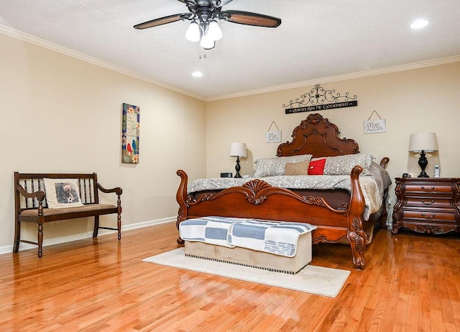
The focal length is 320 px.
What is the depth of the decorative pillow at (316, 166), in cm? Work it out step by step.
Endpoints: (308, 166), (324, 166)
Actual size ≈ 22.9 cm
Size in pixels = 324 - 308 = 16 px
Distance from the camera = focal length × actual size / size in pixels = 320 × 22.9 / 16 = 458.0 cm
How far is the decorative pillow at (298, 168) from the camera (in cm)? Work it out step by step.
Endpoints: (284, 168), (308, 167)
Actual size ≈ 34.7 cm
Size in pixels = √((308 - 284)² + (168 - 167)²) = 24 px
Distance from the camera = focal length × actual size / size in pixels = 320 × 34.7 / 24 = 462.7 cm
